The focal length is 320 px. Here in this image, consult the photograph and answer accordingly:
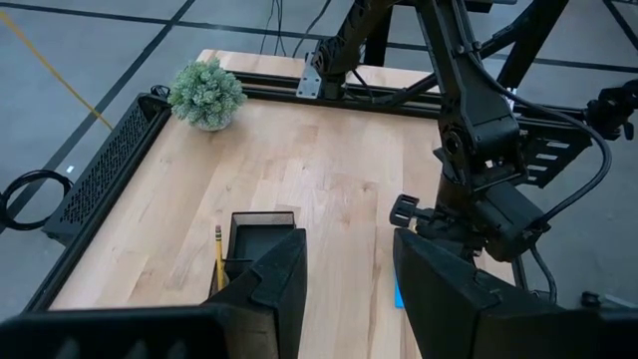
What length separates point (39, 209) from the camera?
59.60 inches

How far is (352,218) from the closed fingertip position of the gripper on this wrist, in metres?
0.492

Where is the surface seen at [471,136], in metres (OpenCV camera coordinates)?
(0.159, -0.050, 0.342)

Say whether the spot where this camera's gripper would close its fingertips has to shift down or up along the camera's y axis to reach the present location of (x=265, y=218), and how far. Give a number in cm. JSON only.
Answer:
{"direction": "down", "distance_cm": 4.5}

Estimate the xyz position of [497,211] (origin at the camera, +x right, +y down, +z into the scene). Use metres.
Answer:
(0.195, 0.032, 0.355)

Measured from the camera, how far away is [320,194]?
0.628m

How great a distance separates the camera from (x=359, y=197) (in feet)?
2.048

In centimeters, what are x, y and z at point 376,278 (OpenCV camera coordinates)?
(9.0, 15.8, 53.0)

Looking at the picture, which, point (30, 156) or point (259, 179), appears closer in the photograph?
point (259, 179)

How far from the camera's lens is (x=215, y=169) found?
659 mm

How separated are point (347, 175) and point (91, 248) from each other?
0.479 meters

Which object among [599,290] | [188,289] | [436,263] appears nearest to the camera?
[436,263]

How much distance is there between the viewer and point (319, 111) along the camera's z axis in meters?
0.768

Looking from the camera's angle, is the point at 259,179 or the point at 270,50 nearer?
the point at 259,179

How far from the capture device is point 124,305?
49.5 cm

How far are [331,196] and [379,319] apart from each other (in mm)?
236

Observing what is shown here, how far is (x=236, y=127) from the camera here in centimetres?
73.0

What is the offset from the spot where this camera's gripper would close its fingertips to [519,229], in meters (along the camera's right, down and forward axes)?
(0.199, 0.031, 0.228)

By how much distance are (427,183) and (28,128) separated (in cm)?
228.3

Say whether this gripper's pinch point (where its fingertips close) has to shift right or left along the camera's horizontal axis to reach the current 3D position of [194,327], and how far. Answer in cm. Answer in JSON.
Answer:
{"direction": "left", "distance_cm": 2.4}

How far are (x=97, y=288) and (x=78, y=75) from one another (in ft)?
7.432

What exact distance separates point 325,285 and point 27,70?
2761 mm

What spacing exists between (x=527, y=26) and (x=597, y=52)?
272.0cm

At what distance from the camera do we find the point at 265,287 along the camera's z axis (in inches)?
2.57

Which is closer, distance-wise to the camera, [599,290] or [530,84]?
[599,290]

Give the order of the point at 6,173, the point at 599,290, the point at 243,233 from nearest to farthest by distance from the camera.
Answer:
the point at 243,233, the point at 599,290, the point at 6,173

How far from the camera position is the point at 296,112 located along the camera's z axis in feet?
2.506
